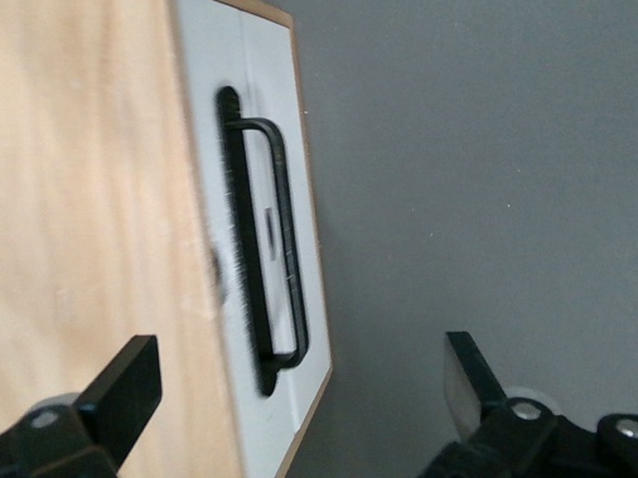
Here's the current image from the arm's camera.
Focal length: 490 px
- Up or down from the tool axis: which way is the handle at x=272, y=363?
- Down
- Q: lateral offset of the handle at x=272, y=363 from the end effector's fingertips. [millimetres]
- Left by 31 mm
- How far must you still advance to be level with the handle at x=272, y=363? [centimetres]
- 15.3 cm
